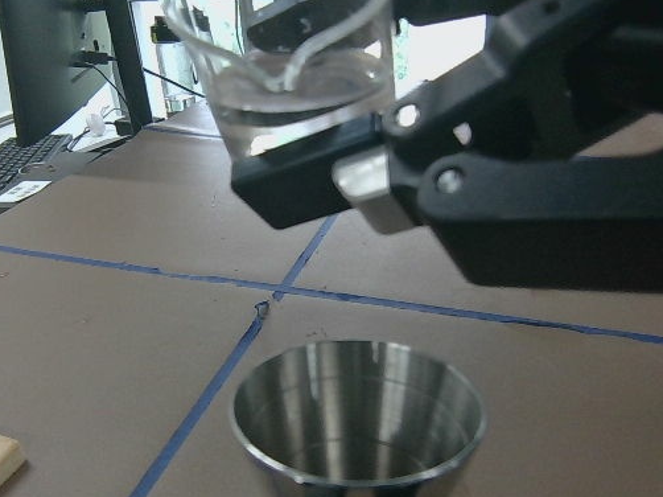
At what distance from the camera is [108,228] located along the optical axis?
0.690 metres

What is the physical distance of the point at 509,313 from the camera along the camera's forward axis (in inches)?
20.29

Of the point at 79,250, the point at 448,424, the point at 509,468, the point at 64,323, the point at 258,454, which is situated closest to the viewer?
the point at 258,454

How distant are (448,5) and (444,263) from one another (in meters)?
0.443

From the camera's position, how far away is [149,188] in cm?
79.0

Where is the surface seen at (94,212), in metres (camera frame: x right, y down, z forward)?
(-0.286, -0.044, 0.733)

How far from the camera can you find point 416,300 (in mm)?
537

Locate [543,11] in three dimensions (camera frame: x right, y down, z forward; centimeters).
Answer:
(4.0, -4.5, 11.9)

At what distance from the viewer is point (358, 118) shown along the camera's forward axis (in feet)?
0.461

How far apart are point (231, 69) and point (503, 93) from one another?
0.060 m

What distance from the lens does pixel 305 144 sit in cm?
14.4

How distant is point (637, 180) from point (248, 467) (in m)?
0.328

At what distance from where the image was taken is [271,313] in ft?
1.730

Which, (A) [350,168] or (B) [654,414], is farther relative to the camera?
(B) [654,414]

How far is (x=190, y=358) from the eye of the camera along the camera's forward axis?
1.558 feet

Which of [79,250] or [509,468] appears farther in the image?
[79,250]

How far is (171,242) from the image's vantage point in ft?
2.146

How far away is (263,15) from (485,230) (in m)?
0.069

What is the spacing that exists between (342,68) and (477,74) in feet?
0.104

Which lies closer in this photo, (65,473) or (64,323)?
(65,473)

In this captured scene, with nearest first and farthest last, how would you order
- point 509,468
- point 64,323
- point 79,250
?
point 509,468 → point 64,323 → point 79,250

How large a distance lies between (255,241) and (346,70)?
20.36 inches

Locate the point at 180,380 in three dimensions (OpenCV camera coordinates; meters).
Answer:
(-0.113, 0.098, 0.452)
